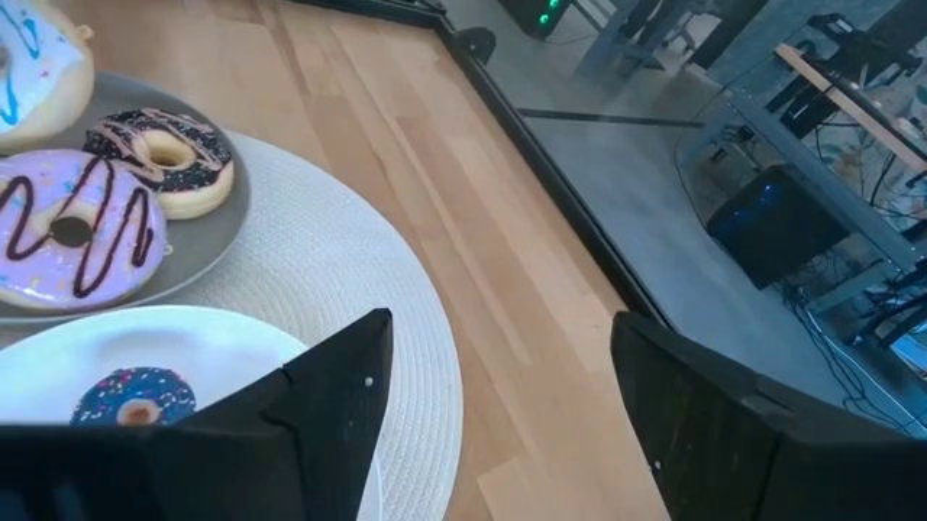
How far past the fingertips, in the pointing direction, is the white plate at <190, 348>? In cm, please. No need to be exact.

Something like 12 centimetres.

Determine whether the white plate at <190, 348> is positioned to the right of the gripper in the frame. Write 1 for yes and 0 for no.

0

